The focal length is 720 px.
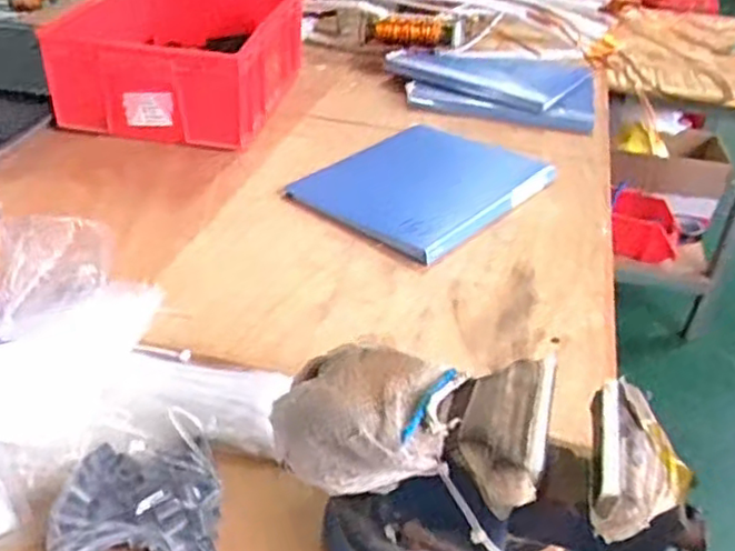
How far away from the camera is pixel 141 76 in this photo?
1.005 metres

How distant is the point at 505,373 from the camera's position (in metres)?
0.492

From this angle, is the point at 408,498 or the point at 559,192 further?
the point at 559,192

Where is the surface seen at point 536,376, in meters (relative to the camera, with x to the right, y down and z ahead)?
(0.114, 0.068, 0.485)

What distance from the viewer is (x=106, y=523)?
516mm

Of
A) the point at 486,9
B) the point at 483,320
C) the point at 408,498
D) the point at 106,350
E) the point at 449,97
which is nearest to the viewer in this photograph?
the point at 408,498

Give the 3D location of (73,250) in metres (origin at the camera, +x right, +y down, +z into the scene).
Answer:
(-0.305, -0.026, 0.742)

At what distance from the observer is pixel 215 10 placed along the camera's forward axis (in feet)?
4.223

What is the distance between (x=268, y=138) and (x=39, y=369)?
0.566m

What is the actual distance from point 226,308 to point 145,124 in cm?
43.3

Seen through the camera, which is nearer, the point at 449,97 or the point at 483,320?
the point at 483,320

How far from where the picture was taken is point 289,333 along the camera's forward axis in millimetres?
728

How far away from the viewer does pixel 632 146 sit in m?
2.150

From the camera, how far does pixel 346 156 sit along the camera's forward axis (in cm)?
108.3

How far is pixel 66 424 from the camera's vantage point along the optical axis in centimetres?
58.3

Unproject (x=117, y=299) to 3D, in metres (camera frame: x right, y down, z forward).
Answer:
(-0.248, 0.024, 0.709)

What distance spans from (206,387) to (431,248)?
326mm

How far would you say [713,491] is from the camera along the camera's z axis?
52.01 inches

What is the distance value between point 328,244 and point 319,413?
0.412 meters

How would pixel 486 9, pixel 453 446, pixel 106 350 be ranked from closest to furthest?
1. pixel 453 446
2. pixel 106 350
3. pixel 486 9

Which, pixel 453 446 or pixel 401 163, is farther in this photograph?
pixel 401 163

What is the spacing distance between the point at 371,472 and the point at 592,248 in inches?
21.65

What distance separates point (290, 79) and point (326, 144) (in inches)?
9.04
